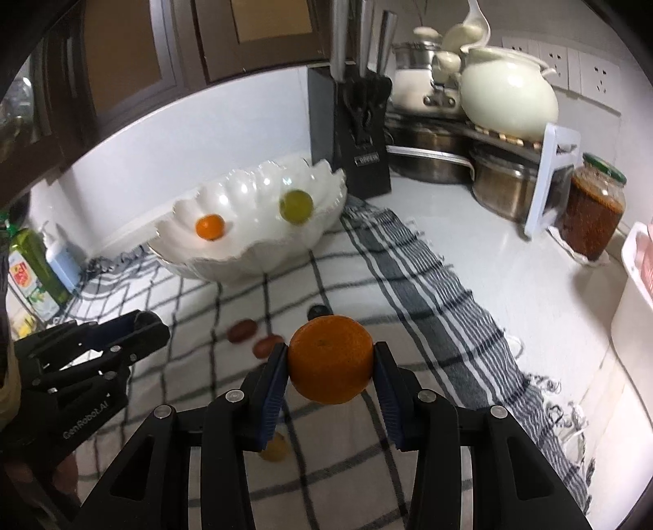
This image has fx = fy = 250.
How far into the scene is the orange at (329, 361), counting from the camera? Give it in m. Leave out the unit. 0.105
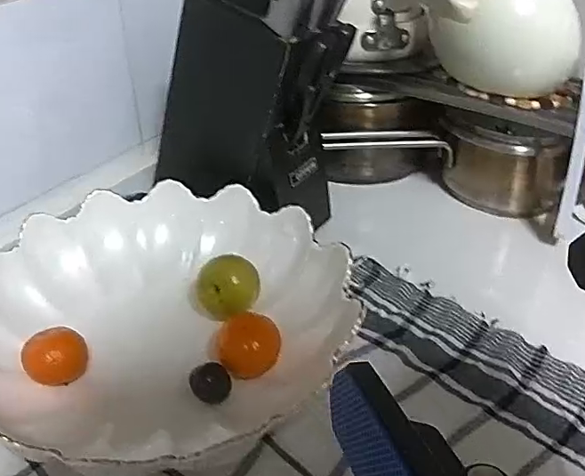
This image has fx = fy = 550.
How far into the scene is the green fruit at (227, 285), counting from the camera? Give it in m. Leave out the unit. 0.393
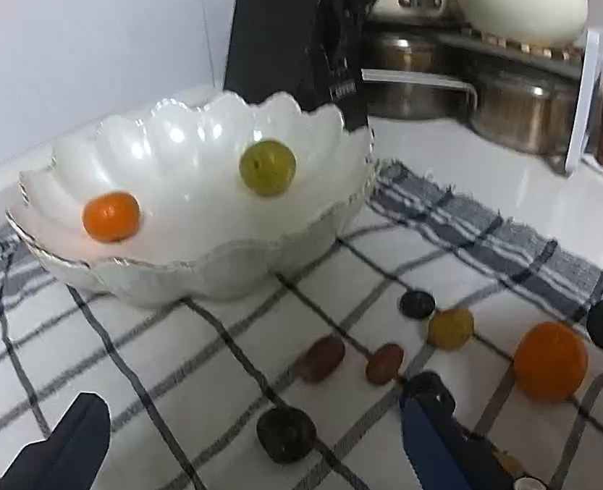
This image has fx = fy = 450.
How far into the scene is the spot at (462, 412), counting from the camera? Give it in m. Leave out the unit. 0.217
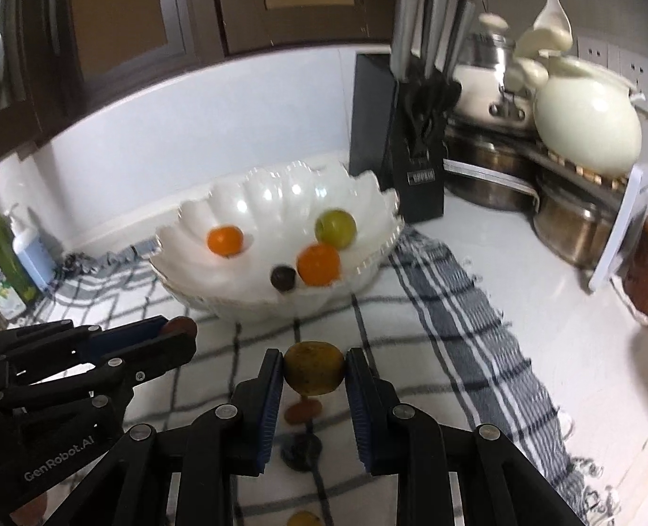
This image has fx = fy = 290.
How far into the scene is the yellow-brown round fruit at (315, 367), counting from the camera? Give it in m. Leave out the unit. 0.111
